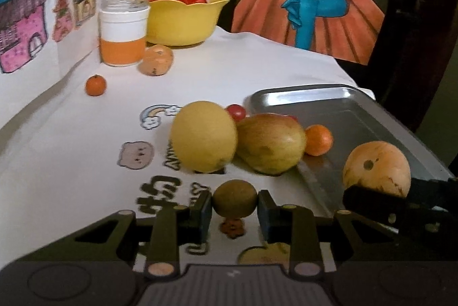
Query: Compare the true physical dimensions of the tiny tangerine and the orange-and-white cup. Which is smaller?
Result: tiny tangerine
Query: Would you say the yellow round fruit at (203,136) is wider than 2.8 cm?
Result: Yes.
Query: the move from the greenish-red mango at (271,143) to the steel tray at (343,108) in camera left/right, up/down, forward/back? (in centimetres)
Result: right 13.2, up 4.7 and forward 14.8
